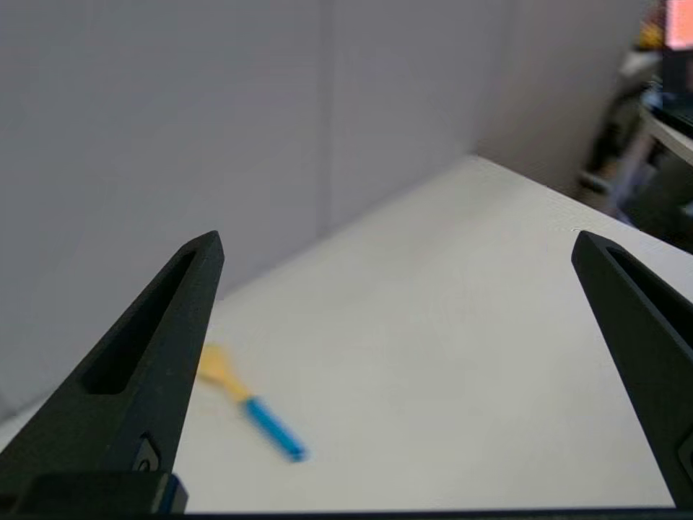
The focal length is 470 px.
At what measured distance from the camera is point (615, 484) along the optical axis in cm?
41.4

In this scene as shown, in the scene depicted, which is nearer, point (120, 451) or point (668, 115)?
point (120, 451)

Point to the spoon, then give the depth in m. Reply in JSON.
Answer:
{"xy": [252, 412], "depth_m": 0.458}

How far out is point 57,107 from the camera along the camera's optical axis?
343 mm

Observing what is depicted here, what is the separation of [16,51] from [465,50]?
55.2 centimetres

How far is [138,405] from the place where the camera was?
73 millimetres

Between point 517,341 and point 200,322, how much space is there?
19.72 inches

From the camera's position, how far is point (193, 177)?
0.456 meters

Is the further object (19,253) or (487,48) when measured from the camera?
(487,48)

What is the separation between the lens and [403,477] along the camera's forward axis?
419mm

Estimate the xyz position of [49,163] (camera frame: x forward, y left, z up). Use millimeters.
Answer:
(358, 222, 72)

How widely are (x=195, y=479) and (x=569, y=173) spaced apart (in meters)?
1.347

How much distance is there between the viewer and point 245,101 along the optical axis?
0.450 metres

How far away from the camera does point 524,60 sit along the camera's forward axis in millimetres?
811

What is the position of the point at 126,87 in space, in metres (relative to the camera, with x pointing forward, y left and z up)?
(0.367, 0.169, 0.133)

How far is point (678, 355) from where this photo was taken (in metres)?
0.077

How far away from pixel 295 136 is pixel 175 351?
1.515ft
